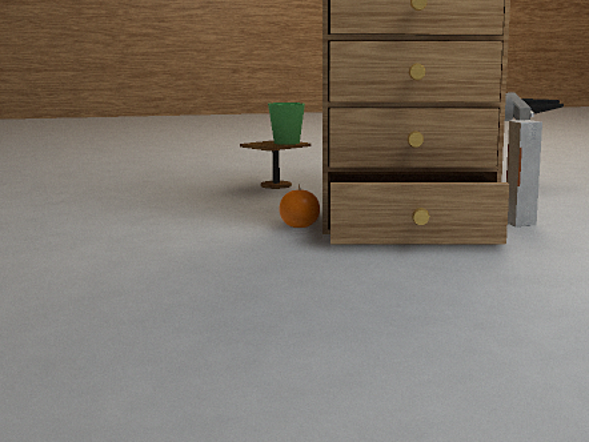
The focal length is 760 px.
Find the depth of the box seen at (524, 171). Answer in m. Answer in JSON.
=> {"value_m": 1.36}
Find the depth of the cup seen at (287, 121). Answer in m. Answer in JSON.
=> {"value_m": 1.75}
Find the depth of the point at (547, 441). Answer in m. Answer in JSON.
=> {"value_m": 0.62}
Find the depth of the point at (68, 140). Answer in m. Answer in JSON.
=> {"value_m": 2.76}
